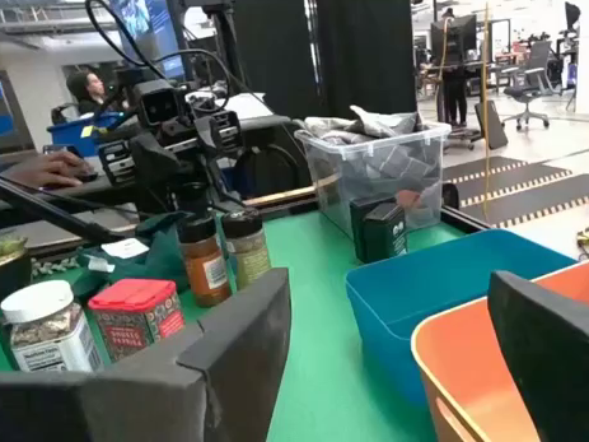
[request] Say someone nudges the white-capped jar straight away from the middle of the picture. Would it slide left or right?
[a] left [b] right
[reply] [a]
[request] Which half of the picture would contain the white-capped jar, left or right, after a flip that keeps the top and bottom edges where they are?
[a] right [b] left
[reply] [a]
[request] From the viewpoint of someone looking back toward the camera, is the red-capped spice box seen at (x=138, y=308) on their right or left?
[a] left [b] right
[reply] [b]
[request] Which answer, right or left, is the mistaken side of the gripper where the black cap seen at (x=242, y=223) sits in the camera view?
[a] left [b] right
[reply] [b]
